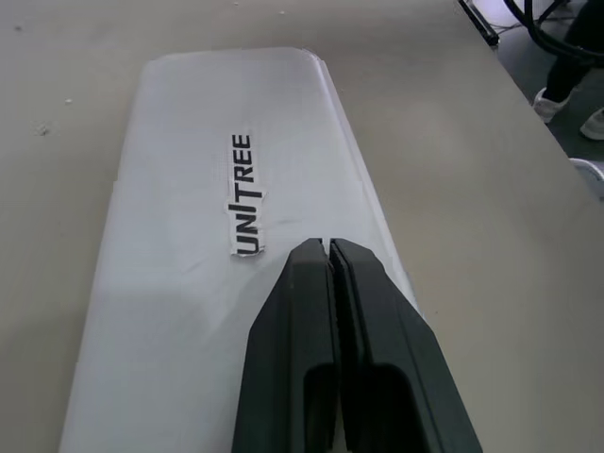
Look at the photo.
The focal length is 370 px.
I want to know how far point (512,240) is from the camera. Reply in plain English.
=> Approximately 127 mm.
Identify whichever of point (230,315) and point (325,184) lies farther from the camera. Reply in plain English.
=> The farther one is point (325,184).
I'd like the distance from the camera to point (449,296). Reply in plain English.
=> Point (449,296) sits about 110 mm away.
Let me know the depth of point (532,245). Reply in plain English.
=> 126 mm from the camera.
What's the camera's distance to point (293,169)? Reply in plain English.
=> It's about 127 mm away.
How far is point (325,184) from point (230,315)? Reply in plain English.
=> approx 54 mm
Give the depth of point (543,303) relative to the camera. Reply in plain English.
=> 112 mm or so.
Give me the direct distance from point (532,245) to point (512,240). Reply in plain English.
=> Roughly 7 mm in a straight line.
